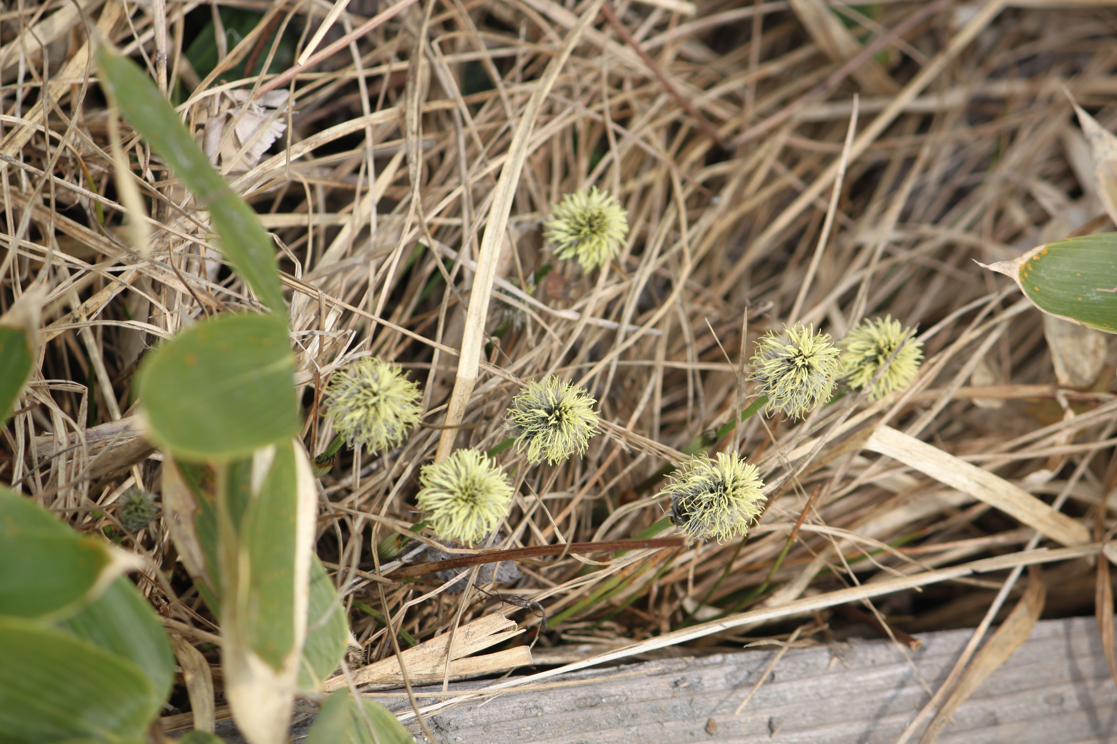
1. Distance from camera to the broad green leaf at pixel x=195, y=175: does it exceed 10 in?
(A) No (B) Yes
(A) No
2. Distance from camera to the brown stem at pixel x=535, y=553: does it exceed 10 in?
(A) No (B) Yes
(A) No
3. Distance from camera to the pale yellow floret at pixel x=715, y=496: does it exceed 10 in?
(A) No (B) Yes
(A) No
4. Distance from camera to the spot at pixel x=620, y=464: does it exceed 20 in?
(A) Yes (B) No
(B) No
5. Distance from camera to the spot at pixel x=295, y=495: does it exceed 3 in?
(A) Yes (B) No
(A) Yes
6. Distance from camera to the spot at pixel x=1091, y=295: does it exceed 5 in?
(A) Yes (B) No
(A) Yes
